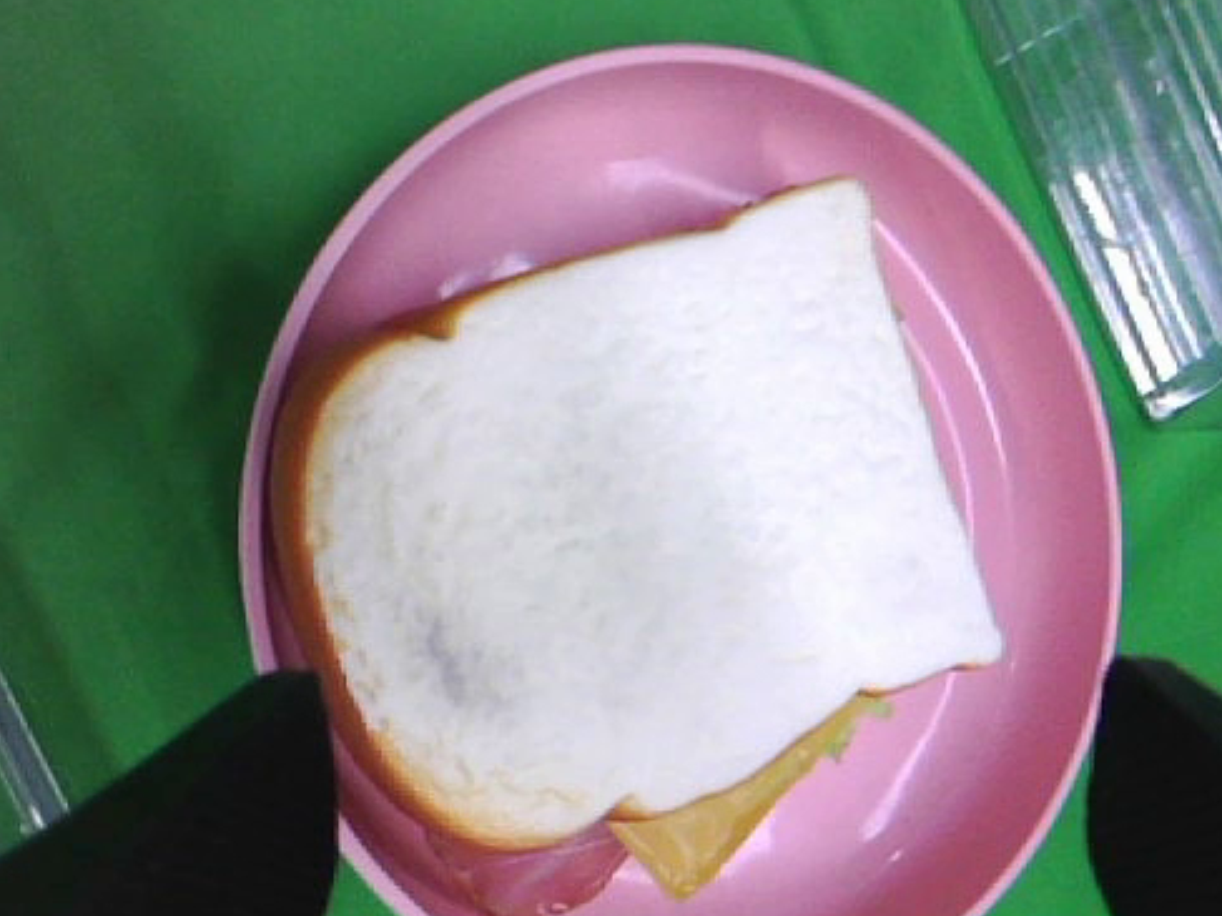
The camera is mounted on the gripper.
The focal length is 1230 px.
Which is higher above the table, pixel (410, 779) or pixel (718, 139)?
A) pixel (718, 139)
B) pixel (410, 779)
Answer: B
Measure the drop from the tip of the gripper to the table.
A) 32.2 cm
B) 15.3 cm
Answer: B
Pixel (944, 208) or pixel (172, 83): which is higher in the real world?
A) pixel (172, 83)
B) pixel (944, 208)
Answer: B
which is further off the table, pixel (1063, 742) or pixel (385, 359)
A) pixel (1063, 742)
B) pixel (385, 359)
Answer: B
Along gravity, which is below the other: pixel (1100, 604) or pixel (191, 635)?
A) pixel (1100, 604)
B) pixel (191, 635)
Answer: B
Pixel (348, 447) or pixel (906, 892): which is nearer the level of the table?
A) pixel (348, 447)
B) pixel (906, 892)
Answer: B
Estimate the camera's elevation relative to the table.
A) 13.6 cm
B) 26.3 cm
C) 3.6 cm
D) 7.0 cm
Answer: B
